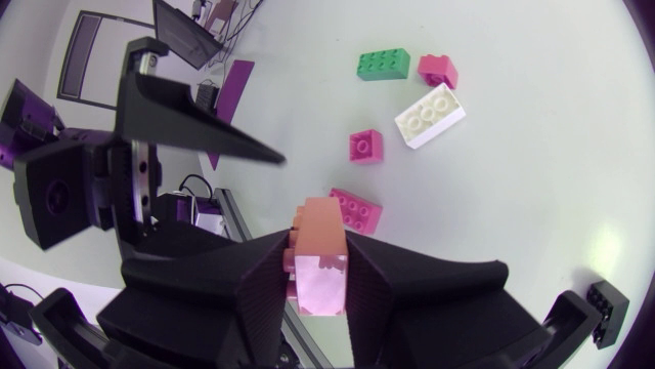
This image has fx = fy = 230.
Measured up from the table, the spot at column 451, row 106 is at 2 cm.
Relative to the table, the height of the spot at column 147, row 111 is 22 cm.
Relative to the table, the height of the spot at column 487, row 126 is 0 cm.
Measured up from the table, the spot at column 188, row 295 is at 20 cm.
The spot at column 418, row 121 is 2 cm above the table.
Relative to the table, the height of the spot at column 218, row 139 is 19 cm.
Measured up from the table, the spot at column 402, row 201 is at 0 cm.
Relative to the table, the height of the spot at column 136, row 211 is 22 cm.
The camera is 21 cm above the table.
